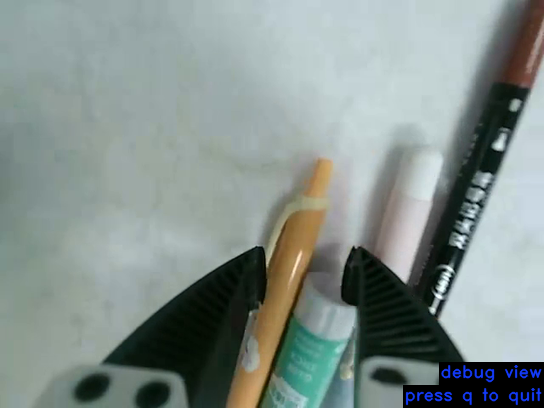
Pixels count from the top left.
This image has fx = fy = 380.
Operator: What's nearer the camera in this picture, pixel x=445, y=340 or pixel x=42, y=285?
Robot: pixel x=445, y=340
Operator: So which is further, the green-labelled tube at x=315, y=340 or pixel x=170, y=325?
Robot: the green-labelled tube at x=315, y=340
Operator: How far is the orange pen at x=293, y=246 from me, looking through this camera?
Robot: 0.143 m
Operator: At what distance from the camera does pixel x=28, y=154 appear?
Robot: 0.137 m
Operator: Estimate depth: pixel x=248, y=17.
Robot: 0.127 m
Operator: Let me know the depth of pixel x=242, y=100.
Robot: 0.135 m
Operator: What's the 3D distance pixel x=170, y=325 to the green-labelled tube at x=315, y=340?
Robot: 0.065 m
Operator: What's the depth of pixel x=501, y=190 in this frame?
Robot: 0.147 m
